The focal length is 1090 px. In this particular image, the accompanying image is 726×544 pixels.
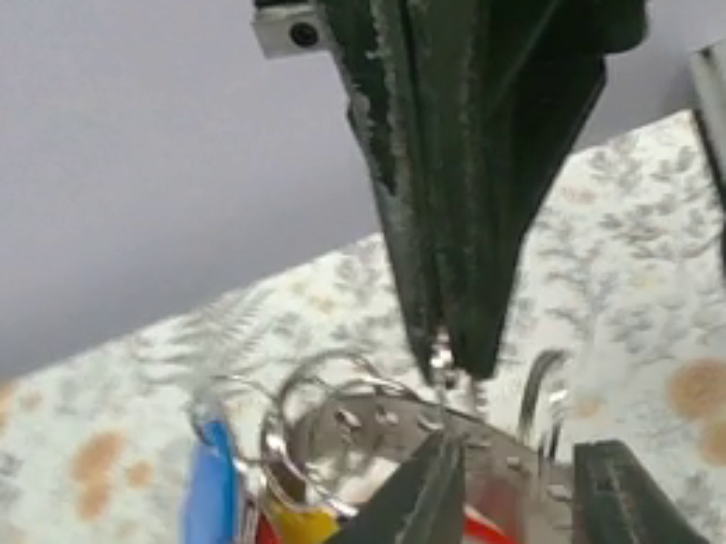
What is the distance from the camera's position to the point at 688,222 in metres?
0.664

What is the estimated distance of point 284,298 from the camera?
0.831 m

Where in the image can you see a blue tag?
(208, 497)

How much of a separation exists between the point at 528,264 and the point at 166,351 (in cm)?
30.4

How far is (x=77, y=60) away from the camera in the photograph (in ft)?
2.615

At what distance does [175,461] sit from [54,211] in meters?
0.238

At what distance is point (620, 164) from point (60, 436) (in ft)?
1.530

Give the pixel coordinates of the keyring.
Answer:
[348,413]

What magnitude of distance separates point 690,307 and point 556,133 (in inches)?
18.02

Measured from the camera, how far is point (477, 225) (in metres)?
0.158

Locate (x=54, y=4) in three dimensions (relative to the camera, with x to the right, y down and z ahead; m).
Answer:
(-0.200, -0.176, 0.769)

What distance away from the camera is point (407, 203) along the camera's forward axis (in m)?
0.159

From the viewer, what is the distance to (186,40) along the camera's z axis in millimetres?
783

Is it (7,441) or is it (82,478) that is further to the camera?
(7,441)

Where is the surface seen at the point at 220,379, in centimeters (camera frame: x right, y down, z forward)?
(-10.0, 7.8, 80.6)

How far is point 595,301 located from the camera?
66.3 cm

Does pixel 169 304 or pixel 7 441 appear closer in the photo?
pixel 7 441

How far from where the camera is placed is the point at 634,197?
704 millimetres
